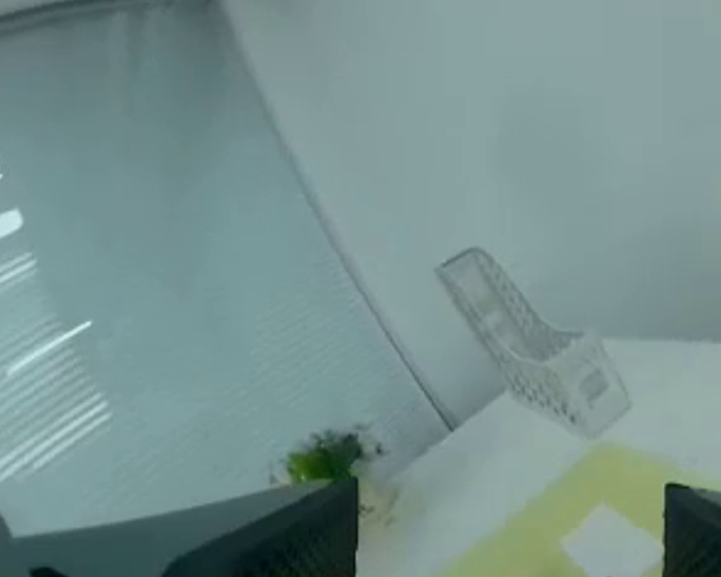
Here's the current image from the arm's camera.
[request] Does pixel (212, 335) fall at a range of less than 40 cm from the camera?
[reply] Nope
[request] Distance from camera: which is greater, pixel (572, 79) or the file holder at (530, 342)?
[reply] Pixel (572, 79)
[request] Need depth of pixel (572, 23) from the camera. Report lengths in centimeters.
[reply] 60.6 cm
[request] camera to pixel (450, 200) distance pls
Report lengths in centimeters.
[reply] 107.7 cm
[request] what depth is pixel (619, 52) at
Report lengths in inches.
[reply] 21.6 in
